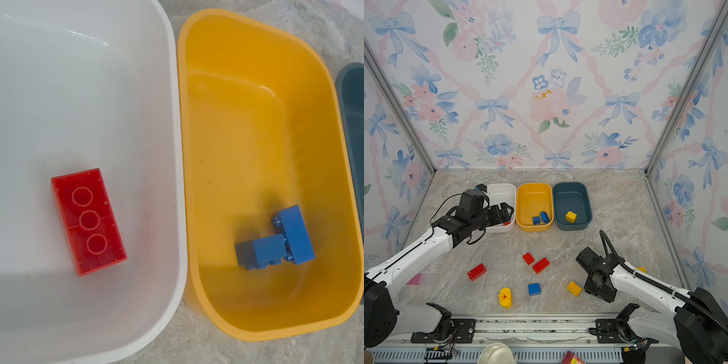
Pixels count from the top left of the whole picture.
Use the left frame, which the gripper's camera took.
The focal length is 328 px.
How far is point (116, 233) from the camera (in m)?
0.229
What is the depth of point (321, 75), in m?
0.321
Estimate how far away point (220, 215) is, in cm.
29.6
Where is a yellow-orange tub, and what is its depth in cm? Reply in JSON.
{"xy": [223, 75], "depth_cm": 33.4}
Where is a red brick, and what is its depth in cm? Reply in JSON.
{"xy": [89, 221], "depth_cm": 22.5}
